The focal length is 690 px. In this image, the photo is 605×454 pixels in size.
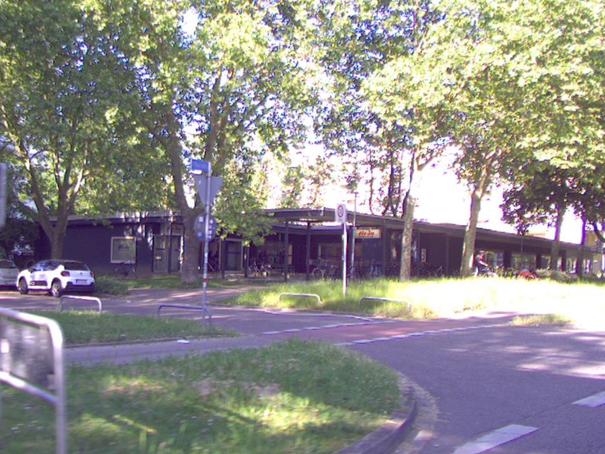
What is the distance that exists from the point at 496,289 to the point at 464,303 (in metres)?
3.48

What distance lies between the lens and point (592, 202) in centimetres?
5168

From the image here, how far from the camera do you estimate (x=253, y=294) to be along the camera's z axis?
2409cm

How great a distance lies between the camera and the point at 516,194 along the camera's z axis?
4895cm

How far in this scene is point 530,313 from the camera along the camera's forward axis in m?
20.7

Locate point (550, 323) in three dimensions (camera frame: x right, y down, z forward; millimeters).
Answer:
(5816, 2297, 18218)

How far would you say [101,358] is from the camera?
9356 millimetres

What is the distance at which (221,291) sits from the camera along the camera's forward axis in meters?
28.3

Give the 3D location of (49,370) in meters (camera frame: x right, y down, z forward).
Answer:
(-2.87, 1.58, 7.41)

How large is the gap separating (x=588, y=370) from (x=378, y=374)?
3824mm

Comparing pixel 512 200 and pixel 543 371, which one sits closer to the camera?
pixel 543 371

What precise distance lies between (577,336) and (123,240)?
3356 cm

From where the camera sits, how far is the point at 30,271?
26.9 m

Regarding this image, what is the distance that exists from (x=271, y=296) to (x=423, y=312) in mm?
5341

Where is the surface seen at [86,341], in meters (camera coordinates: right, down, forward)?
(-3.58, 1.84, 10.95)

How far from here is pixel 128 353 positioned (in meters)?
10.0

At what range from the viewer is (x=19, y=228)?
46296mm

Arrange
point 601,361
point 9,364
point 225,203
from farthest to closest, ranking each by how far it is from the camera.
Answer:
point 225,203 → point 601,361 → point 9,364

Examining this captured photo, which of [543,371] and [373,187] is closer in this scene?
[543,371]

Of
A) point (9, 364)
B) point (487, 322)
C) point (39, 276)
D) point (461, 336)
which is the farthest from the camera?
point (39, 276)

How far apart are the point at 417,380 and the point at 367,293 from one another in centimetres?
1263

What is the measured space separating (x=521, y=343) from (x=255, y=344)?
514 centimetres

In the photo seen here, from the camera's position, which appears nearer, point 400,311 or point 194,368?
point 194,368
